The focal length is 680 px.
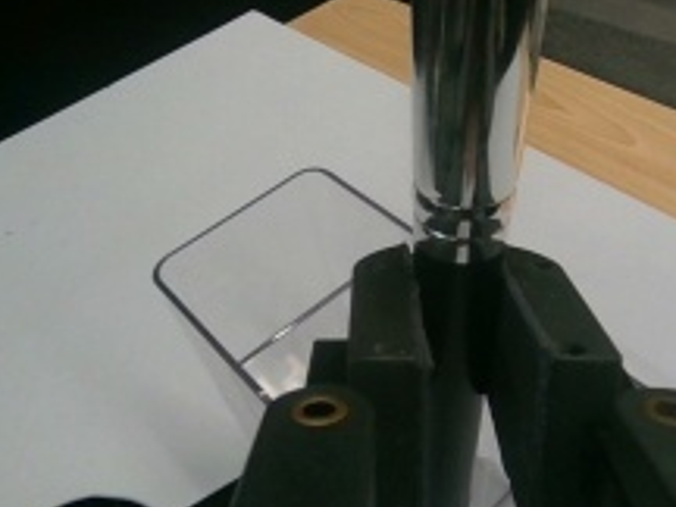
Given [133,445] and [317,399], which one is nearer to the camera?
[317,399]

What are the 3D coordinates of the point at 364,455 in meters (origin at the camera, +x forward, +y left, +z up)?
(0.063, -0.003, -0.019)

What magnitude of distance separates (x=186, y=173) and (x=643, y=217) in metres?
0.25

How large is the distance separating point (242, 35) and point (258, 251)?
12.92 inches

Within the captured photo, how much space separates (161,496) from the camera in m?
0.26

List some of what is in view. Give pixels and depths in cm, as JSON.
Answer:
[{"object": "shiny silver sleeve", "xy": [477, 73], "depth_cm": 7.5}]

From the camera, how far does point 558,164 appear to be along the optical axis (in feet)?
1.14

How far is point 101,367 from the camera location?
30.8 cm

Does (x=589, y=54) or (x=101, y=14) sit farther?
(x=589, y=54)

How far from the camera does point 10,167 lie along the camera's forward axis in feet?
1.42

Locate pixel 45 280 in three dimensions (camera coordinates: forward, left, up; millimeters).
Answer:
(355, 147, -14)

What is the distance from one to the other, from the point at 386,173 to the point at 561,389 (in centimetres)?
30.2

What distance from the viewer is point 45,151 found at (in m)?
0.44

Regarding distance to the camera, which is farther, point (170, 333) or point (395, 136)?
point (395, 136)

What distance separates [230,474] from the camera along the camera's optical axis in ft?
0.85

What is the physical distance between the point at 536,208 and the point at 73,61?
37.0cm

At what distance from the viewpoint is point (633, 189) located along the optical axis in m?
0.35

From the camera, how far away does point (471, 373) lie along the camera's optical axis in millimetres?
97
